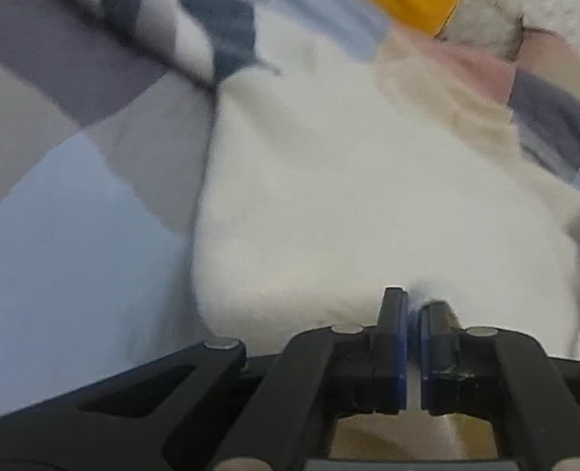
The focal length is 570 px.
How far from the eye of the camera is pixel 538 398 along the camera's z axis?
3.02 inches

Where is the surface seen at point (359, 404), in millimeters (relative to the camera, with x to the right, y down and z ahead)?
(12, 31, 104)

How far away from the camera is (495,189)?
638mm

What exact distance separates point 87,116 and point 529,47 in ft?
3.485

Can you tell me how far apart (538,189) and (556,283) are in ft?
0.764

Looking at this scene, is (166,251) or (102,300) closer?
(102,300)

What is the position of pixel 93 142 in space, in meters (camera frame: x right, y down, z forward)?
(-0.130, -0.057, 0.360)

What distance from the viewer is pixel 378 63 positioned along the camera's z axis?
778 mm

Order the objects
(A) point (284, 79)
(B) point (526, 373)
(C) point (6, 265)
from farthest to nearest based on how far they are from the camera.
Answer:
(A) point (284, 79), (C) point (6, 265), (B) point (526, 373)

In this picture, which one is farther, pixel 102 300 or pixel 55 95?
pixel 55 95

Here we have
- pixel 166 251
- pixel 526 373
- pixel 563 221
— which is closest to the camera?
pixel 526 373

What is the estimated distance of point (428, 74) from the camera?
83.8 cm

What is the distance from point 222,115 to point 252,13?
0.195 meters

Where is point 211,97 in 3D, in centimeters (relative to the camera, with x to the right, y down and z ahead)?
(-7.0, -11.6, 48.6)

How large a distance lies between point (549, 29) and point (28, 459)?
1.353 metres

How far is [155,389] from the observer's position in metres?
0.091

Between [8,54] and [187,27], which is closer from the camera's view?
[8,54]

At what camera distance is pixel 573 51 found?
3.769ft

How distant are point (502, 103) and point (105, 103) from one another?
77.0cm

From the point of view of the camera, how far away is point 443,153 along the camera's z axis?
658 millimetres

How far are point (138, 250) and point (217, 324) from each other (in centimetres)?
6.3

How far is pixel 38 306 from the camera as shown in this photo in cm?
25.9

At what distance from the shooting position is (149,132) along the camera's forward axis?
1.326 ft
